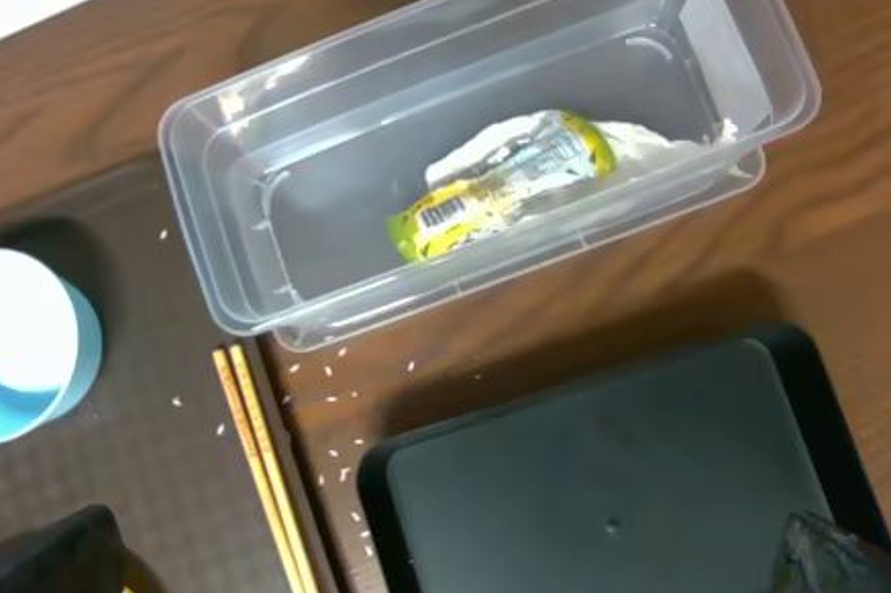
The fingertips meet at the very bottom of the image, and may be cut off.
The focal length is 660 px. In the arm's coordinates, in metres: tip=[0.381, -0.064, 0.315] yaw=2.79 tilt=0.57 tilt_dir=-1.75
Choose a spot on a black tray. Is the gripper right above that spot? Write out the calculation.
Black tray: at (135, 453)
Going straight down, the gripper lands at: (497, 450)
Gap right in the image ≈ -0.236 m
Gap up in the image ≈ -0.006 m
Image right, in the arm's axes = (cos(yaw), sin(yaw)) = (cos(2.79), sin(2.79)) = (-0.939, 0.344)
Image up, in the arm's axes = (-sin(yaw), cos(yaw)) = (-0.344, -0.939)
Move = gap right * image right + gap up * image up = -0.236 * (-0.939, 0.344) + (-0.006) * (-0.344, -0.939) = (0.224, -0.076) m
New position = tip + move = (0.381, -0.064) + (0.224, -0.076) = (0.605, -0.140) m
Length of the move = sqrt(0.224^2 + (-0.076)^2) = 0.237 m
Lined up (within 0.02 m)? 0.237 >= 0.02, so no
